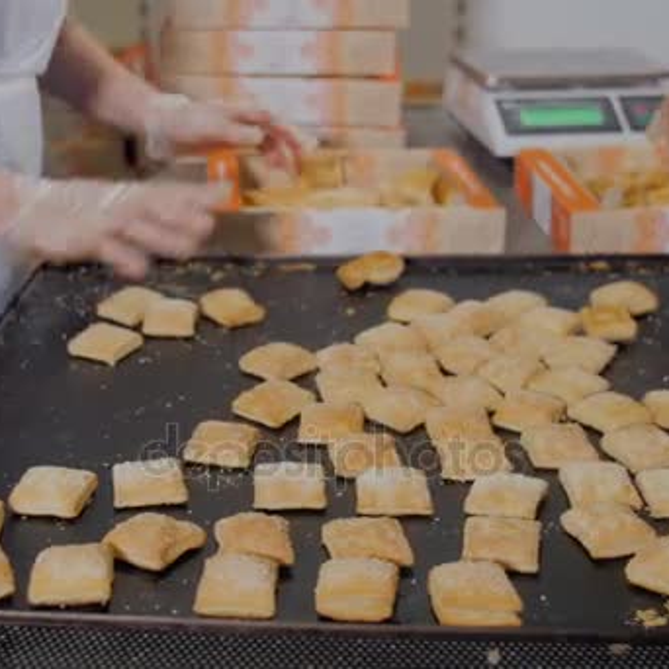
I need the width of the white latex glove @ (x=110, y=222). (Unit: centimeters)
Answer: 8.3 centimeters.
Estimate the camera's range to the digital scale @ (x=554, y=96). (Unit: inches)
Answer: 89.7 inches.
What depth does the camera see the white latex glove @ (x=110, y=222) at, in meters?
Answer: 1.628 meters.
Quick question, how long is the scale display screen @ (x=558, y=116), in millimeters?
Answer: 147 millimeters.
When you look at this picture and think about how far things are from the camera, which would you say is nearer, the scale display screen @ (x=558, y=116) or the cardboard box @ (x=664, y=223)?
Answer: The cardboard box.
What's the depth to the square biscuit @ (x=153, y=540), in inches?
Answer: 57.9 inches.
